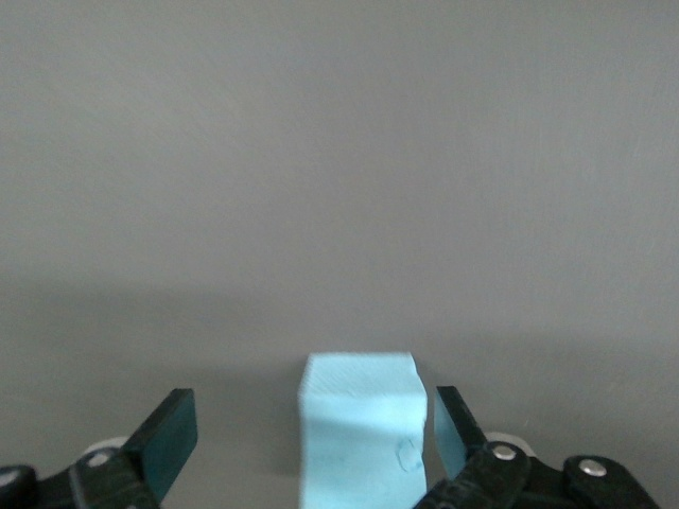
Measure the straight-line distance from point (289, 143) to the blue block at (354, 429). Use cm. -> 15.9 centimetres
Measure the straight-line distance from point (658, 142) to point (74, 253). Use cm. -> 34.6 centimetres
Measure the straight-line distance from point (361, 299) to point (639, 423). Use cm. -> 18.3 centimetres
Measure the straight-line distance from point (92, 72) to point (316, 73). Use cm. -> 13.0 centimetres
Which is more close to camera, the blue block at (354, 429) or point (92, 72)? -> the blue block at (354, 429)
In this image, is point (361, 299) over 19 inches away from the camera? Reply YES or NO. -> NO
